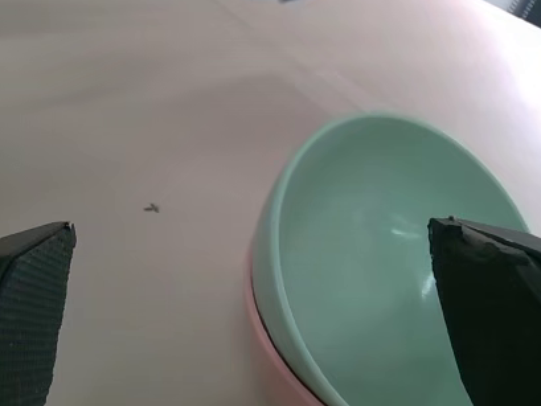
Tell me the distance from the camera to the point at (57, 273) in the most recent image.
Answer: 8.9 centimetres
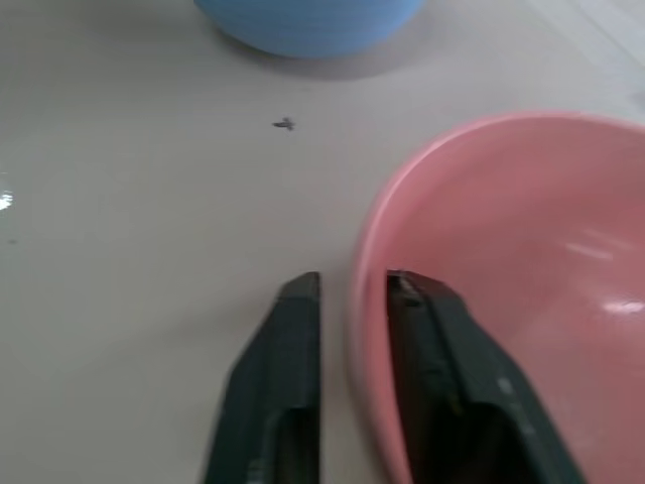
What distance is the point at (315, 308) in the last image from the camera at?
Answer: 7.5 centimetres
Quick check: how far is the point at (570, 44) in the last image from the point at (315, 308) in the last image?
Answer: 23.7 centimetres
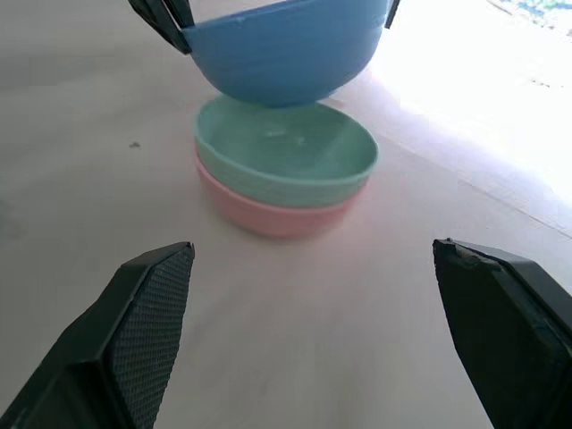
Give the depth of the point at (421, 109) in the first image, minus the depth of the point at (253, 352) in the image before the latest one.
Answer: 38.4 centimetres
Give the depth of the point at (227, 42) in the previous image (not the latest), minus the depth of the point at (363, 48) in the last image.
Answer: -3.4 centimetres
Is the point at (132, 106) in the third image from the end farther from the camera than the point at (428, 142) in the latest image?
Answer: No
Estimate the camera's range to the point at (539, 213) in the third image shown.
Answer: 36.4 centimetres
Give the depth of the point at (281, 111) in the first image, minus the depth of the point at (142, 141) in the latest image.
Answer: 7.9 centimetres
